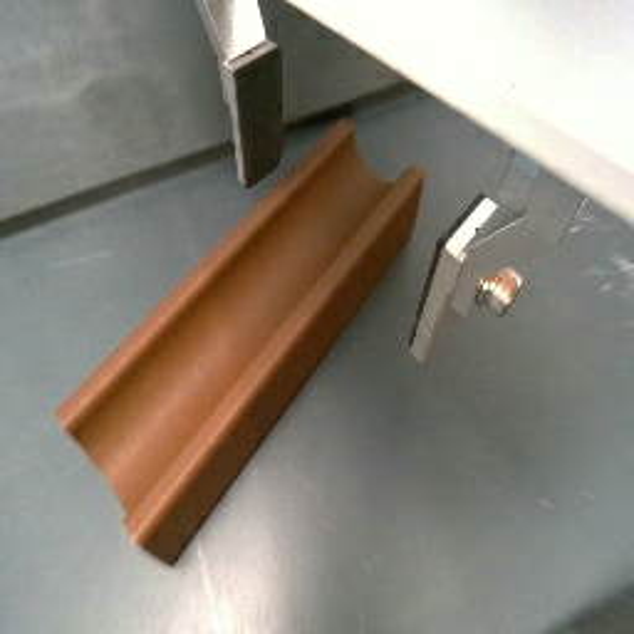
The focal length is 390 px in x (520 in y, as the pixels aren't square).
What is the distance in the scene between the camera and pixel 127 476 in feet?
0.421

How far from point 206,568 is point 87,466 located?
0.183 feet

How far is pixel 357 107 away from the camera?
0.761 feet

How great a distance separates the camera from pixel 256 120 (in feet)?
0.472

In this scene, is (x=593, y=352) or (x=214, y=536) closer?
(x=214, y=536)

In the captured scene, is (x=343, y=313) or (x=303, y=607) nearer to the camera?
(x=303, y=607)

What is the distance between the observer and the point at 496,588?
12.6 centimetres

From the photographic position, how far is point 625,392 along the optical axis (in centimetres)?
15.4

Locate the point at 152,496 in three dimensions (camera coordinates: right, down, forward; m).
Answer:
(-0.046, 0.039, 0.113)

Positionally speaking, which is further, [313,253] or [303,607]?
[313,253]

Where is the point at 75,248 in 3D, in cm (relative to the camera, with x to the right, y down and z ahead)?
(-11.7, -2.7, 19.2)

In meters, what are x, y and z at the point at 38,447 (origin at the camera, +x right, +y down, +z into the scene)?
(-0.105, 0.037, 0.149)

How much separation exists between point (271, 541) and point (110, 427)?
0.062 meters

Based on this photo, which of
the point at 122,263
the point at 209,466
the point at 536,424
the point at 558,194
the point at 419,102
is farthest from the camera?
the point at 419,102

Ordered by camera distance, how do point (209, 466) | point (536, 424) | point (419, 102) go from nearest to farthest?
point (209, 466)
point (536, 424)
point (419, 102)

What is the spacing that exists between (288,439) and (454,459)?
62mm

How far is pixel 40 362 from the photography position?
165 millimetres

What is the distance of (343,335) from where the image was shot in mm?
168

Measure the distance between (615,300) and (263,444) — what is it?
0.162m

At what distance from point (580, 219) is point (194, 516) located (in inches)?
8.13

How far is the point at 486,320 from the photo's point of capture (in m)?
0.169

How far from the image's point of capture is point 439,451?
14.5 cm

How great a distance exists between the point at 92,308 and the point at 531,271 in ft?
0.668
